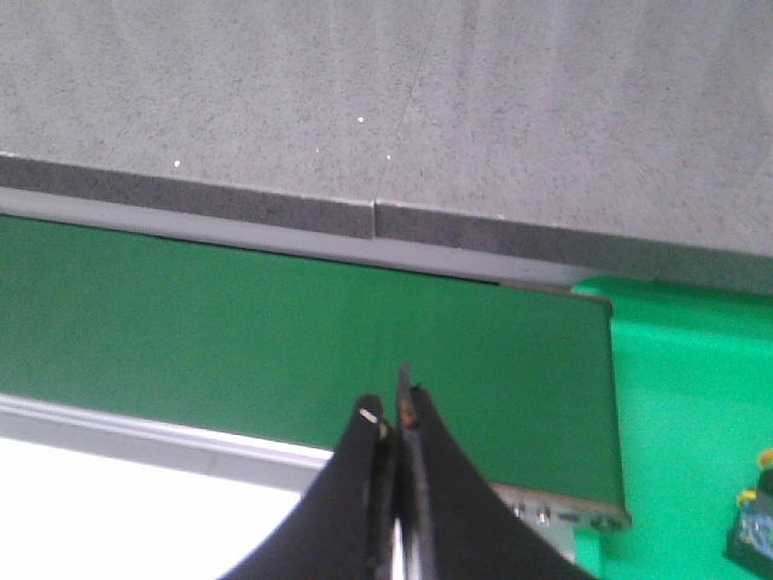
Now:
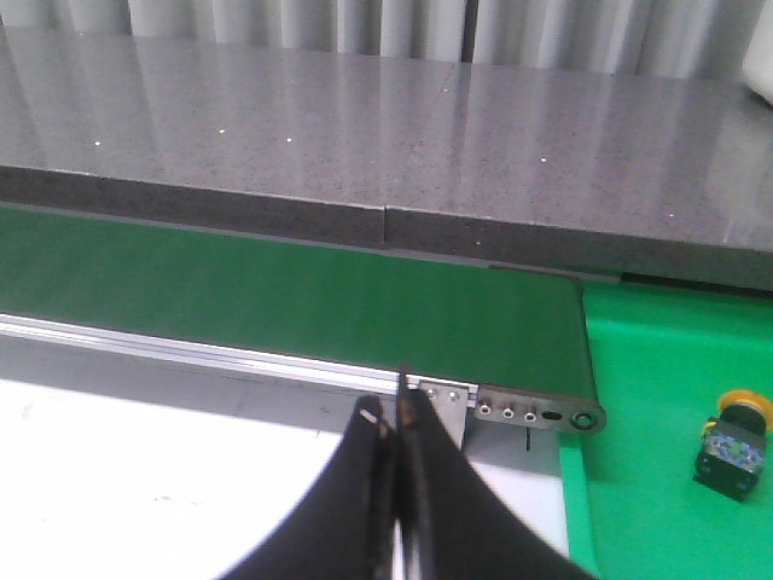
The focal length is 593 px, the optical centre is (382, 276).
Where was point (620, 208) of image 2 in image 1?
[664, 194]
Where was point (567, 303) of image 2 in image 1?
[592, 346]
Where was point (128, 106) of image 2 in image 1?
[62, 28]
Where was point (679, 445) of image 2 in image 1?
[708, 507]
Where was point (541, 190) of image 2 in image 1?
[568, 164]
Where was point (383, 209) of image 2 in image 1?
[372, 205]
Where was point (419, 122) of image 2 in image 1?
[420, 43]
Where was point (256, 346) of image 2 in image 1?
[221, 427]
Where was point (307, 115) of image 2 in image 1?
[281, 35]
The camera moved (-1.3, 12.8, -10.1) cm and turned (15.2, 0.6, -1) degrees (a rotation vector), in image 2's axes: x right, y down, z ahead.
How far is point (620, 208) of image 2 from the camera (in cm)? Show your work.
Match in image 1: (664, 194)
Lens distortion: small
Without the rotation = (664, 194) rotated by (-15.2, -0.6, 1) degrees = (656, 357)
Parallax in y = 357 - 208 = 149 px
Pixels from centre = 357 - 276 = 81 px
Depth = (focal length × move down - pixels from centre × move ahead) / parallax = (593 × 12.8 - 81 × (-10.1)) / 149 = (7590.4 - (-818.1)) / 149 = 8408.5 / 149 = 56.4 cm
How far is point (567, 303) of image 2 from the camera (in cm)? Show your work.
Match in image 1: (592, 346)
Lens distortion: small
Without the rotation = (592, 346) rotated by (-15.2, -0.6, 1) degrees = (597, 518)
Parallax in y = 518 - 303 = 215 px
Pixels from centre = 518 - 276 = 242 px
Depth = (focal length × move down - pixels from centre × move ahead) / parallax = (593 × 12.8 - 242 × (-10.1)) / 215 = (7590.4 - (-2444.2)) / 215 = 10034.6 / 215 = 46.7 cm
